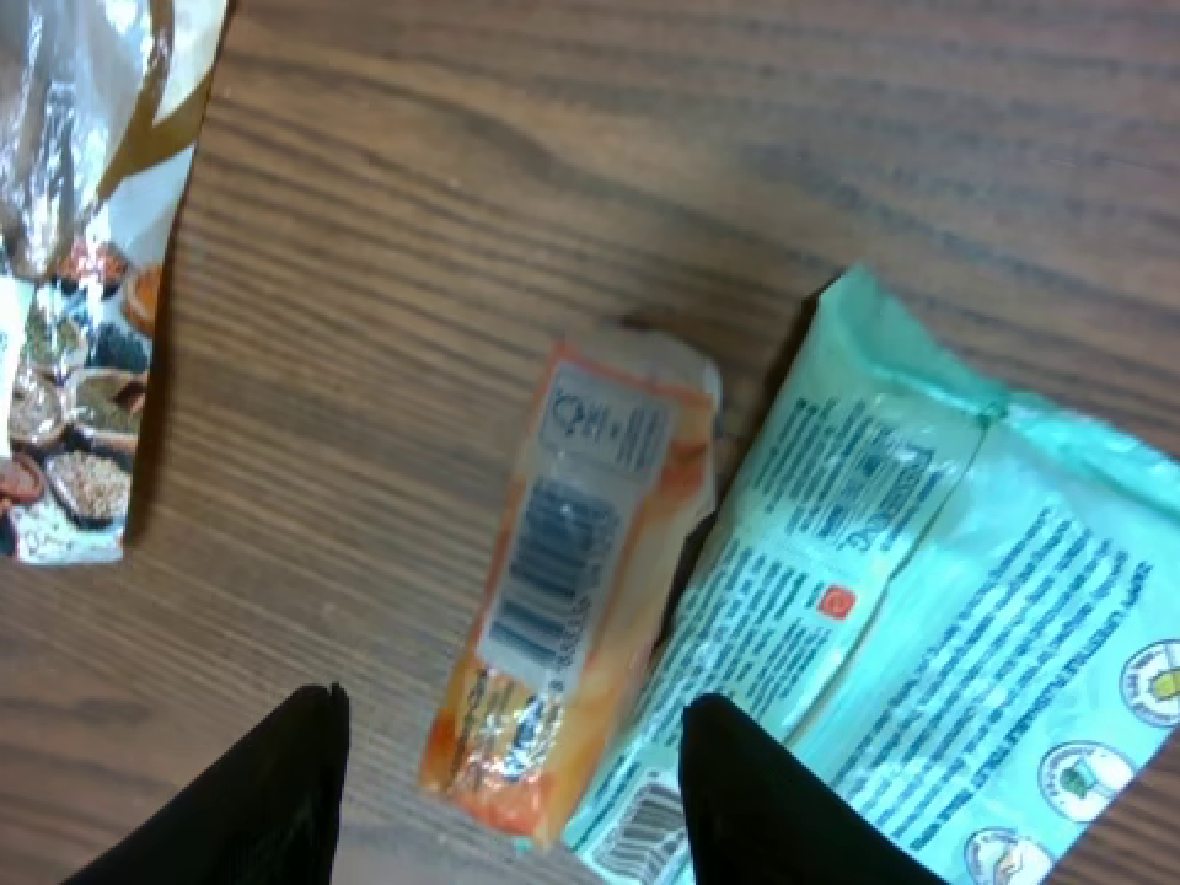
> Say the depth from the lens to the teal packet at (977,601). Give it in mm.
Depth: 123mm.
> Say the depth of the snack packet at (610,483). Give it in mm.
Depth: 107mm.
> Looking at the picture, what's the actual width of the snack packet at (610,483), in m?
About 0.025m, judging by the image.
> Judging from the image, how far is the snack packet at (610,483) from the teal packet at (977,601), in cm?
Roughly 6.5cm in a straight line.
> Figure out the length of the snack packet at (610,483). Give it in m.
I'd say 0.076m.
